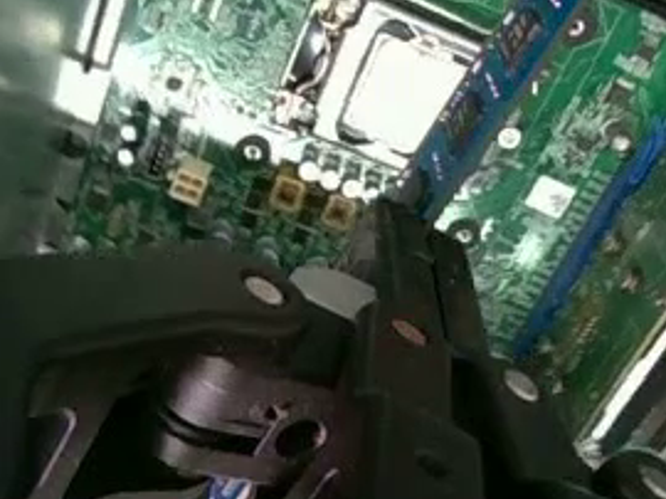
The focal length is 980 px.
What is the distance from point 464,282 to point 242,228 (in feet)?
0.601

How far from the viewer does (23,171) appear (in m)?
0.273

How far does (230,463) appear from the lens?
114 millimetres

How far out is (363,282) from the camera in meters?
0.146

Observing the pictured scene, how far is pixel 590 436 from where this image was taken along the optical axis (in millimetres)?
277

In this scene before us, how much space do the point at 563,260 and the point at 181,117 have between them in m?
0.134

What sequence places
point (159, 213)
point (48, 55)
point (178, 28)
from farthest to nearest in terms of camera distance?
1. point (159, 213)
2. point (178, 28)
3. point (48, 55)

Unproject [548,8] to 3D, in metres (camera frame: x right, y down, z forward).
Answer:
(0.037, -0.041, 0.173)

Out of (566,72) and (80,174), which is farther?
(80,174)

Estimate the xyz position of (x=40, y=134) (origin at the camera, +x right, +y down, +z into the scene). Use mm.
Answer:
(-82, -32, 279)

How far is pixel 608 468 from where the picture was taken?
0.123 m

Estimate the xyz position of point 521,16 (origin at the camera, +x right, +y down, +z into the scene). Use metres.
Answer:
(0.033, -0.041, 0.177)

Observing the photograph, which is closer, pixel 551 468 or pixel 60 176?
pixel 551 468

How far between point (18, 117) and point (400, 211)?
11.8 cm

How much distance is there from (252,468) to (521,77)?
91 millimetres

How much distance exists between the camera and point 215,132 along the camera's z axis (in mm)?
316

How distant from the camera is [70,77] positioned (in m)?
0.298

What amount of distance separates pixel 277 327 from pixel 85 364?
2.8 cm

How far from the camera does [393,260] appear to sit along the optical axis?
0.496 feet

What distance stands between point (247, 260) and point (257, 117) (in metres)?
0.195

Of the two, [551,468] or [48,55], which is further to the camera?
[48,55]

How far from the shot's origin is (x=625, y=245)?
294mm

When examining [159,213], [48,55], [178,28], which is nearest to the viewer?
[48,55]
